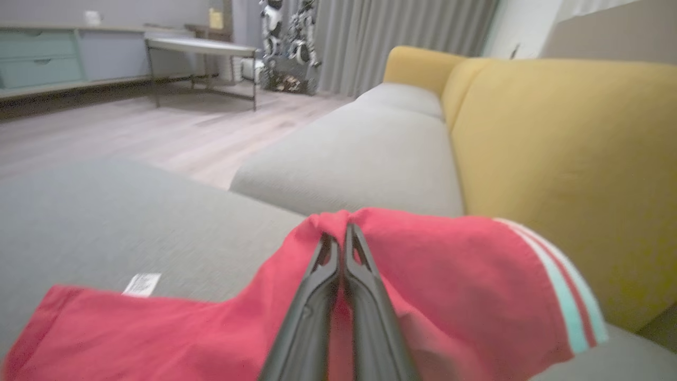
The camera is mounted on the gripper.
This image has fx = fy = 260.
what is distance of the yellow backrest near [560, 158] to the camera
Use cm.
Roughly 37.4 centimeters.
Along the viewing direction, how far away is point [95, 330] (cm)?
Roughly 20.5 centimeters.
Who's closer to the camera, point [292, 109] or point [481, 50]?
Point [292, 109].
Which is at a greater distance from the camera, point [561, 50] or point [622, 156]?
Point [561, 50].
